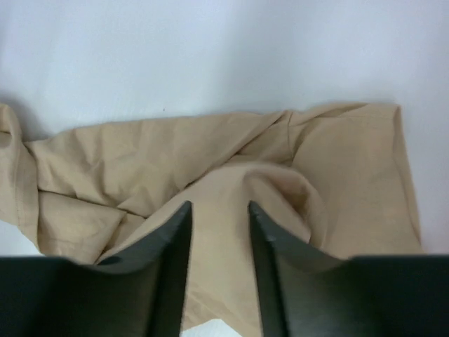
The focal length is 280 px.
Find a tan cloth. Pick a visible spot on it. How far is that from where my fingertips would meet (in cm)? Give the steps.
Where the fingertips would meet: at (219, 207), depth ≈ 14.9 cm
Tan cloth: at (85, 191), depth ≈ 32.6 cm
Forward = object depth − fingertip depth = 32.6 − 14.9 = 17.7 cm
Right of the fingertips ≈ -16.3 cm
Down from the fingertips ≈ 0.6 cm
Total distance = √(forward² + right² + down²) = √(17.7² + (-16.3)² + 0.6²) = 24.1 cm
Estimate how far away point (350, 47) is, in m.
0.269
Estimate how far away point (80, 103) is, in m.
0.329
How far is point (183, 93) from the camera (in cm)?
30.4
